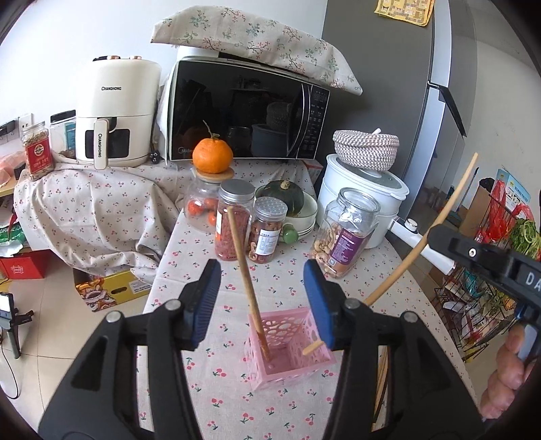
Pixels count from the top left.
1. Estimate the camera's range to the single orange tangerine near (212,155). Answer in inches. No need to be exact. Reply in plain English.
Seen from the camera, the single orange tangerine near (212,155) lies at a depth of 15 in.
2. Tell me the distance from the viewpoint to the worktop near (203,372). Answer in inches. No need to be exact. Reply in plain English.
The depth of the worktop near (203,372) is 8 in.
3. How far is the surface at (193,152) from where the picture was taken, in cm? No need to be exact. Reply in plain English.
The surface at (193,152) is at a depth of 39 cm.
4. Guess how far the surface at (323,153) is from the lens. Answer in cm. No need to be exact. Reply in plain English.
The camera sees the surface at (323,153) at a depth of 79 cm.
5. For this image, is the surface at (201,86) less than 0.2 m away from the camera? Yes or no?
no
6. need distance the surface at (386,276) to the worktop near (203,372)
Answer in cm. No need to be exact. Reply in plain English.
The distance of the surface at (386,276) from the worktop near (203,372) is about 43 cm.
